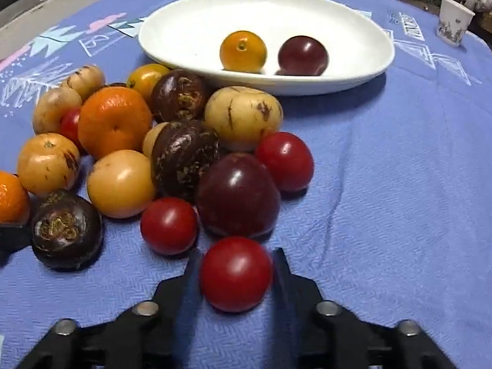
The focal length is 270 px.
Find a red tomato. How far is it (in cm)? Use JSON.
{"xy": [235, 273], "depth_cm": 10.0}
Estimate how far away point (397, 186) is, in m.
0.150
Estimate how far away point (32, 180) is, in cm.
12.8
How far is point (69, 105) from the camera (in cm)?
16.3
